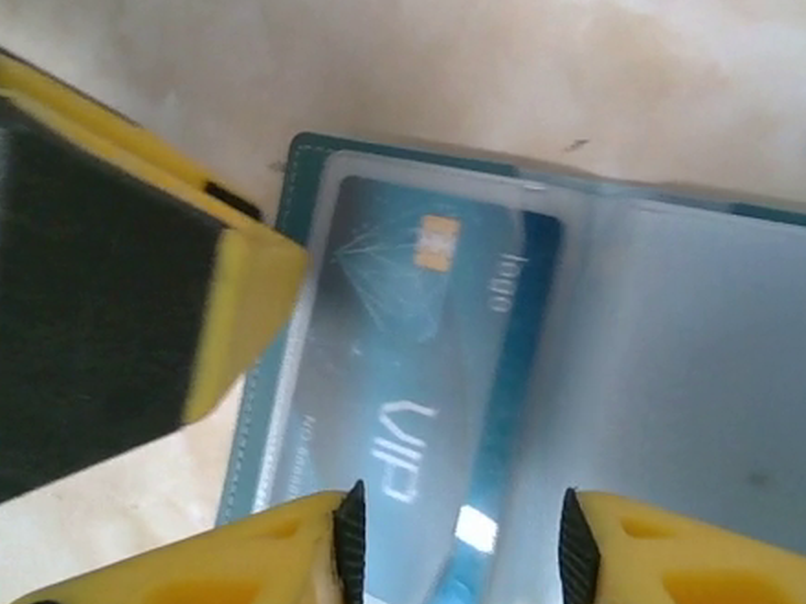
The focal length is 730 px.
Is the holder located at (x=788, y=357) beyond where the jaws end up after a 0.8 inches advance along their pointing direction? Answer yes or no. yes
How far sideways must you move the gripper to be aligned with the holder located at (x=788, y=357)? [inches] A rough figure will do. right 2
